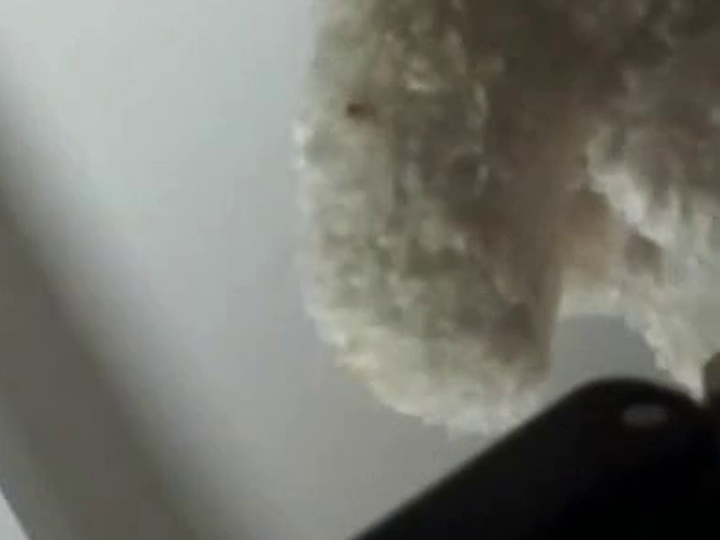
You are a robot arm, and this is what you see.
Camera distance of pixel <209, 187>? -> 619 millimetres
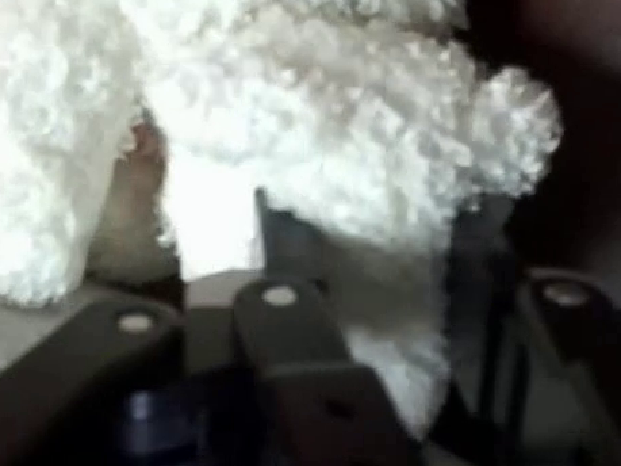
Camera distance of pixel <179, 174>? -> 165 millimetres
